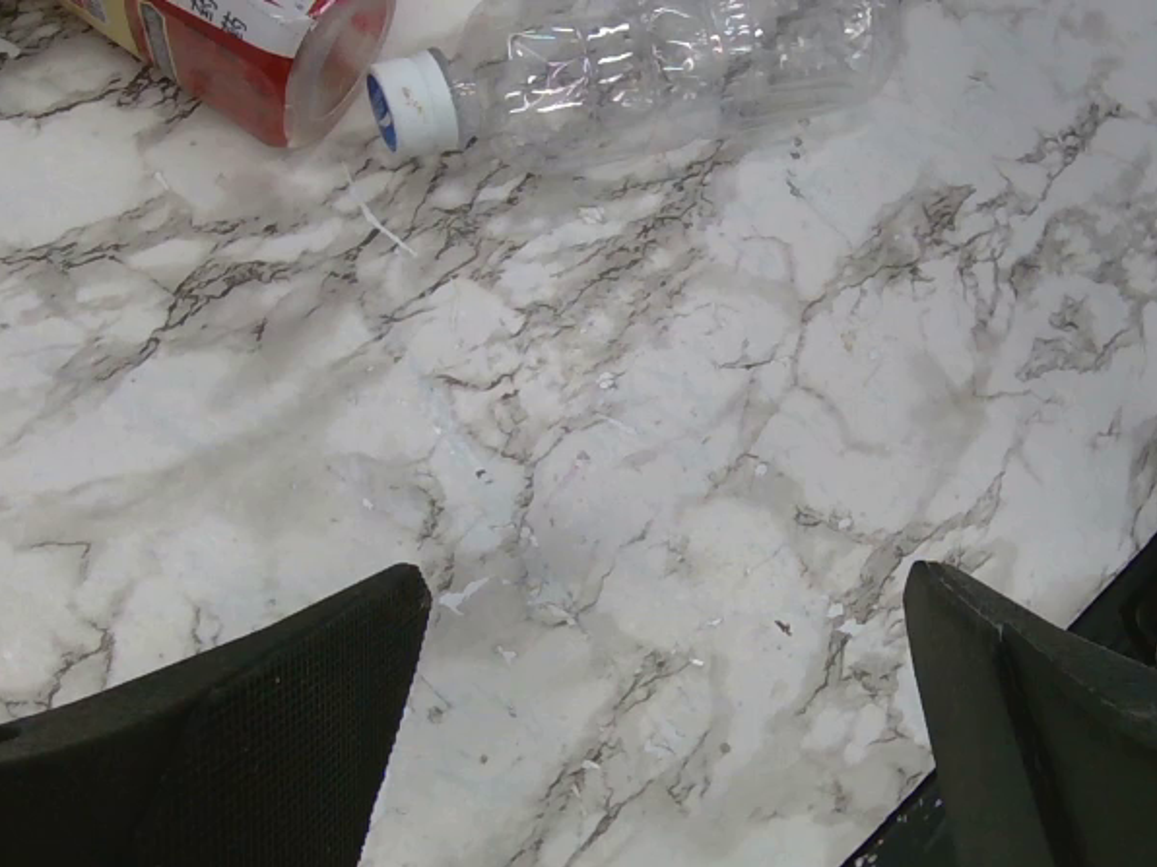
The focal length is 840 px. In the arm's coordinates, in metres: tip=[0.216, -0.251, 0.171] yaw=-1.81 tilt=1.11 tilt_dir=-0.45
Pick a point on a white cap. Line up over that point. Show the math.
White cap: pixel (408, 88)
Spot straight below the gripper: (492, 609)
Gap right in the picture ≈ -0.043 m
Gap up in the picture ≈ 0.163 m
Picture right, in the arm's axes = (cos(yaw), sin(yaw)) = (cos(-1.81), sin(-1.81)) = (-0.237, -0.972)
Picture up, in the arm's axes = (-sin(yaw), cos(yaw)) = (0.972, -0.237)
Move = gap right × picture right + gap up × picture up = -0.043 × (-0.237, -0.972) + 0.163 × (0.972, -0.237) = (0.169, 0.003) m
Goal = tip + move = (0.216, -0.251) + (0.169, 0.003) = (0.385, -0.248) m
Distance to move = √(0.169² + 0.003²) = 0.169 m
Lined up before moving (within 0.02 m)? 0.169 ≥ 0.02, so no
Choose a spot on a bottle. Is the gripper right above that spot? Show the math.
Bottle: pixel (573, 88)
Spot straight below the gripper: (492, 609)
Gap right in the picture ≈ 0.022 m
Gap up in the picture ≈ 0.211 m
Picture right, in the arm's axes = (cos(yaw), sin(yaw)) = (cos(-1.81), sin(-1.81)) = (-0.237, -0.972)
Picture up, in the arm's axes = (-sin(yaw), cos(yaw)) = (0.972, -0.237)
Move = gap right × picture right + gap up × picture up = 0.022 × (-0.237, -0.972) + 0.211 × (0.972, -0.237) = (0.200, -0.071) m
Goal = tip + move = (0.216, -0.251) + (0.200, -0.071) = (0.416, -0.322) m
Distance to move = √(0.200² + (-0.071)²) = 0.212 m
Lined up (within 0.02 m)? 0.212 ≥ 0.02, so no
